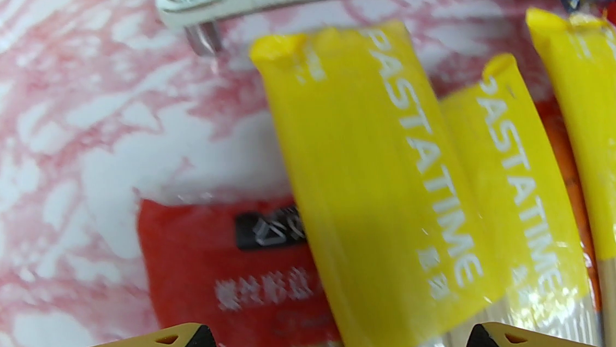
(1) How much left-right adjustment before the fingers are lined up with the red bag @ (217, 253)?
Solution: left by 48 mm
